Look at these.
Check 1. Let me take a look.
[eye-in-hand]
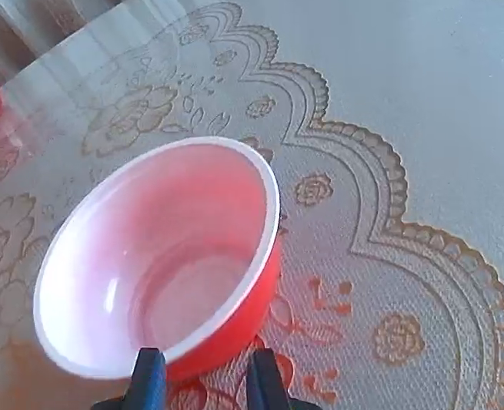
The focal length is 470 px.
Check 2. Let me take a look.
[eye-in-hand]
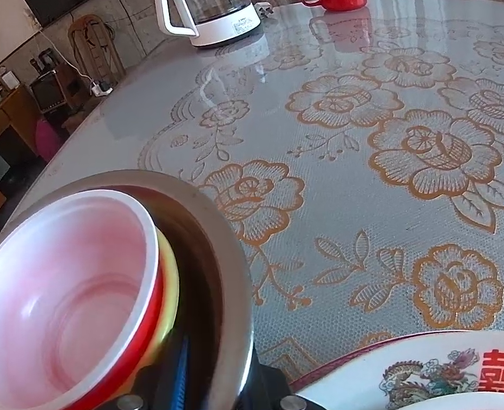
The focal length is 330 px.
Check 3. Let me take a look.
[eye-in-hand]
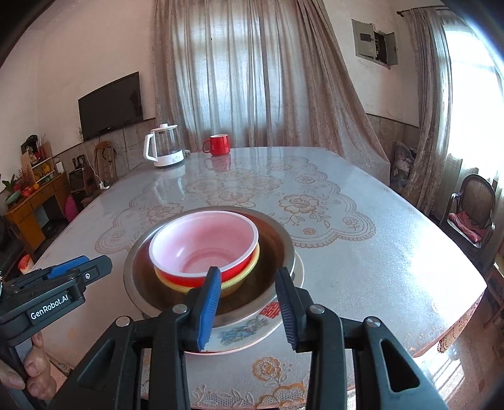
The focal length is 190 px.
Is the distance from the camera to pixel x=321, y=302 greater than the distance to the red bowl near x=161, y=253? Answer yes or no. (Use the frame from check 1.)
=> no
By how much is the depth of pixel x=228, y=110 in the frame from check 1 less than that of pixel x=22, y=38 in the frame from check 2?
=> 1.601 m
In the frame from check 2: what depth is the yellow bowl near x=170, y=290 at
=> 0.107 m
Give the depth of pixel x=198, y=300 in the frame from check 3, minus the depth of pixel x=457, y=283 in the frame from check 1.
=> -0.089 m
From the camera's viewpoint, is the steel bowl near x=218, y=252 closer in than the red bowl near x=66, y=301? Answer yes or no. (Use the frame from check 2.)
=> yes
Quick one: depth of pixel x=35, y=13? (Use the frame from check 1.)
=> 1.458 m
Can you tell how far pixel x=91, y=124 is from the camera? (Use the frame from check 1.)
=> 0.394 m
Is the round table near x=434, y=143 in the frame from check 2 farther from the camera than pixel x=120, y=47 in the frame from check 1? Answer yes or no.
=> no
